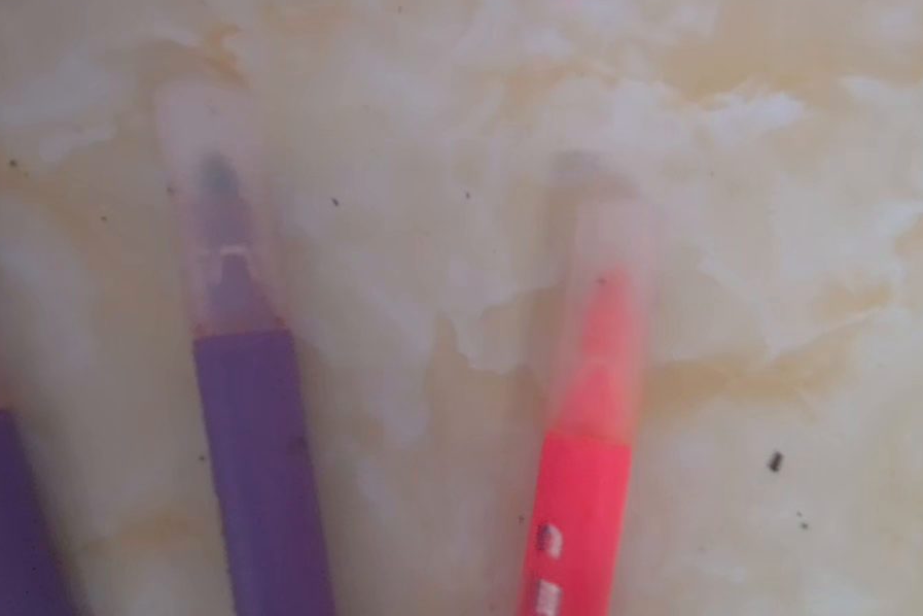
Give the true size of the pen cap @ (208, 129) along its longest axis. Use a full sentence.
The span of the pen cap @ (208, 129) along its longest direction is 4.2 cm.

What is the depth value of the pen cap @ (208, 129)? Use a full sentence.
The pen cap @ (208, 129) is at a depth of 11.5 cm.

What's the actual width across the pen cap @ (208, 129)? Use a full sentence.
From the image, the width of the pen cap @ (208, 129) is estimated at 1.5 cm.

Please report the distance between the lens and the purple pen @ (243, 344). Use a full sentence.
The distance from the camera to the purple pen @ (243, 344) comes out to 10.7 cm.

